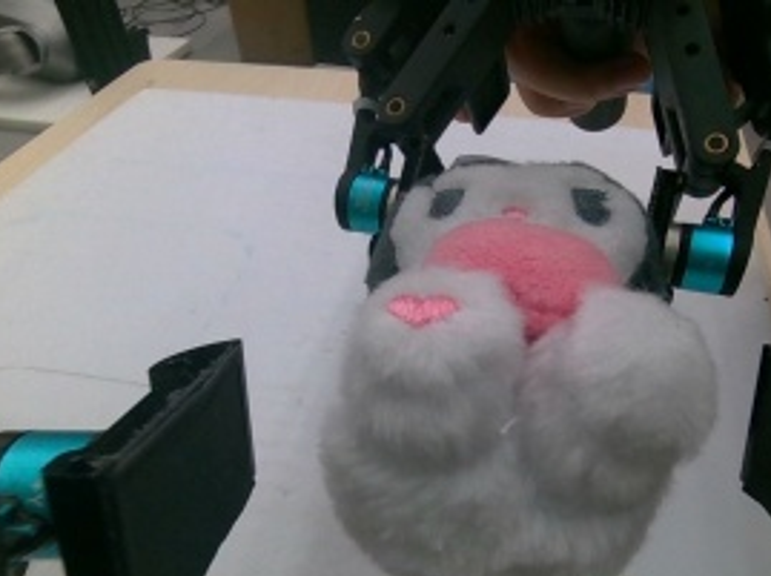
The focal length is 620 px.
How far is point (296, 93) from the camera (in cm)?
57.6
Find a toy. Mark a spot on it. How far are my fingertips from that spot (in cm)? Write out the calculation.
Where the fingertips would meet: pixel (488, 384), depth ≈ 11.4 cm
Toy: pixel (523, 414), depth ≈ 7.5 cm
Forward = object depth - fingertip depth = 7.5 - 11.4 = -3.9 cm
Right of the fingertips ≈ 0.1 cm
Down from the fingertips ≈ 0.1 cm
Distance = √(forward² + right² + down²) = √((-3.9)² + 0.1² + 0.1²) = 3.9 cm
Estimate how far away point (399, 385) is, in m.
0.069
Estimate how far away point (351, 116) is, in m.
0.507
